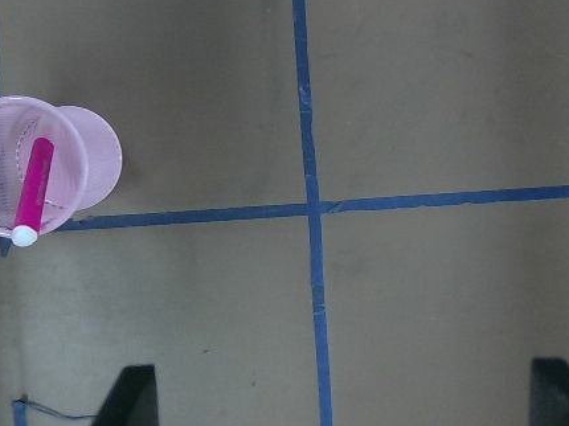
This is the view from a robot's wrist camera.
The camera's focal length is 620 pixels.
In this image, the pink pen sits on the gripper's left.
